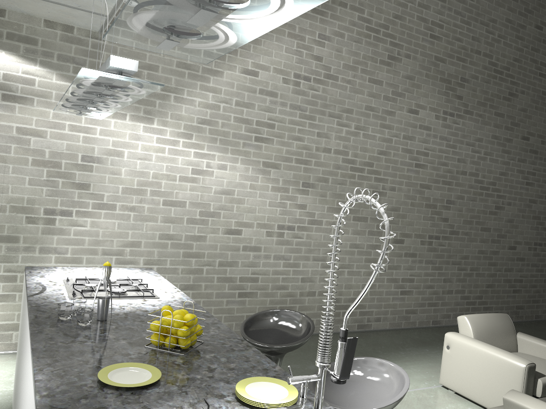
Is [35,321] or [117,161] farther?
[117,161]

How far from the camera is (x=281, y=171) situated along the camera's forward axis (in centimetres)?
542

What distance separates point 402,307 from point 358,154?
7.30 feet

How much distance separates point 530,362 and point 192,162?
11.7ft

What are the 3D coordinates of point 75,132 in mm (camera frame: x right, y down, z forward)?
(-1821, -666, 4358)

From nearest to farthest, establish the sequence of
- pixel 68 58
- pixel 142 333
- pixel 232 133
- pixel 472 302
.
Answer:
pixel 142 333 < pixel 68 58 < pixel 232 133 < pixel 472 302

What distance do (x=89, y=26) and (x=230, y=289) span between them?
297 cm

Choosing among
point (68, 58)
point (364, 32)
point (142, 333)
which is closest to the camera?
point (142, 333)

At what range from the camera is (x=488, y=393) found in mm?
4044

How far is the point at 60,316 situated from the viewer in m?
2.24

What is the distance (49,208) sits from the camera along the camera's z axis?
4303 millimetres

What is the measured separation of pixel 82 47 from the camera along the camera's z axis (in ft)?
14.2

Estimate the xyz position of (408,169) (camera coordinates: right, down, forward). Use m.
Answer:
(1.81, -0.47, 6.35)

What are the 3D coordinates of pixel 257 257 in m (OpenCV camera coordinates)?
(-0.18, 0.60, 5.35)

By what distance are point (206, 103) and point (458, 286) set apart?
15.1ft

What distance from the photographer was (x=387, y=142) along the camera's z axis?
6.14m

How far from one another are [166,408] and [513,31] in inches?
301

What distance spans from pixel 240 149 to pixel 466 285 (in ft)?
13.8

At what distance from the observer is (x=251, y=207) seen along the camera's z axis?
5.27 m

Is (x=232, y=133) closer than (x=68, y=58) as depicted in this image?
No

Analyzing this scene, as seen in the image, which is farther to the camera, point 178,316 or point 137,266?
point 137,266

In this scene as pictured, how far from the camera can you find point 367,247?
20.0 feet

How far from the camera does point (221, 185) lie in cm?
508
